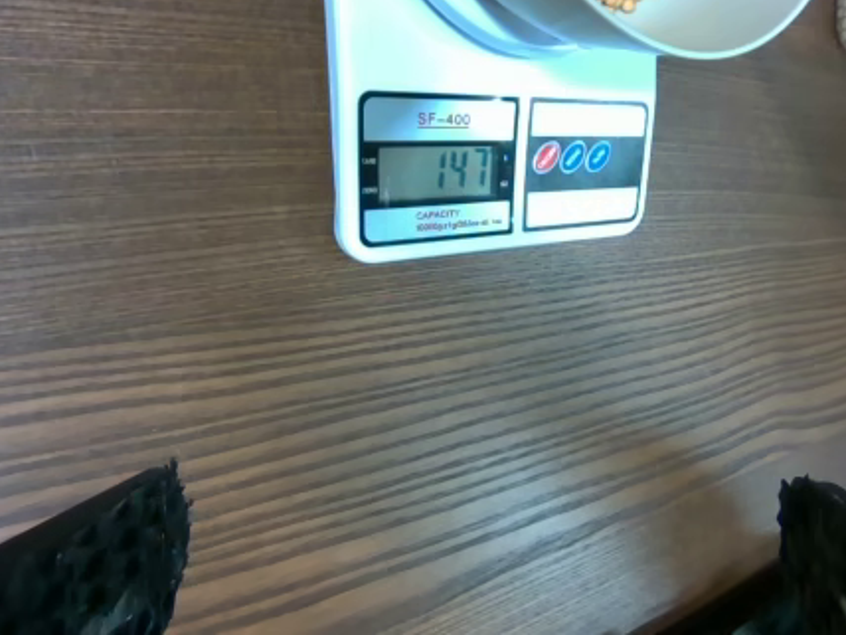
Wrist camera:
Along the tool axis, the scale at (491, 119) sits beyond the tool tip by 18.2 centimetres.
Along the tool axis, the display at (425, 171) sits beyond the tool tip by 16.4 centimetres.
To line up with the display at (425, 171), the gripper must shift left.
